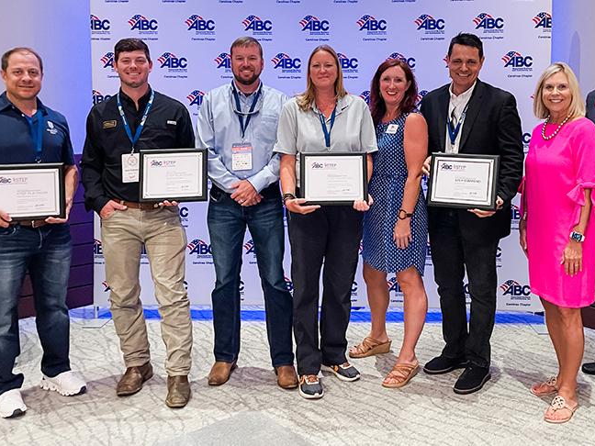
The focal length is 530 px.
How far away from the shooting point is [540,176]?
2635 mm

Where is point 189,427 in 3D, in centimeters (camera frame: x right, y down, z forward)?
(-53, 101, 265)

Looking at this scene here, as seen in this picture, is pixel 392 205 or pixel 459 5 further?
pixel 459 5

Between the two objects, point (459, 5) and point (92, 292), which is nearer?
point (459, 5)

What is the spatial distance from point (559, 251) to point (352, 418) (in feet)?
4.36

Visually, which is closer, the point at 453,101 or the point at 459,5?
the point at 453,101

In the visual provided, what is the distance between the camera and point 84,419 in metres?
2.77

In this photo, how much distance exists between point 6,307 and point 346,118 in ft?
6.70

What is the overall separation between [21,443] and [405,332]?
204 cm

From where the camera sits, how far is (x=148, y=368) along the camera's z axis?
323cm

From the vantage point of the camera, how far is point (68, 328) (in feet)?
10.2

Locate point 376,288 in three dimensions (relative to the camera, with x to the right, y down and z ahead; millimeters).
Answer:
(510, 421, 3402)

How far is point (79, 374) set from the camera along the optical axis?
3364 mm

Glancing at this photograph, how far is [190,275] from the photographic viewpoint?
452 cm

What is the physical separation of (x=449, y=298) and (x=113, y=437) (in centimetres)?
194

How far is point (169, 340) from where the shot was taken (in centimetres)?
297

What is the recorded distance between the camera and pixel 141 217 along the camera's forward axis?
2.92 metres

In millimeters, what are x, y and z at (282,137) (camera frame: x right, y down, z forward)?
(-80, -458, 2851)

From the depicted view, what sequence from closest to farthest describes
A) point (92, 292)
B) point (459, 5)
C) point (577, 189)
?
point (577, 189), point (459, 5), point (92, 292)

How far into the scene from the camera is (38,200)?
278 cm

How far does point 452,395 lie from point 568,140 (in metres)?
1.48

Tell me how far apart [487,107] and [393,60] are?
570 millimetres

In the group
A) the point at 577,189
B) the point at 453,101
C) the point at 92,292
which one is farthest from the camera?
the point at 92,292
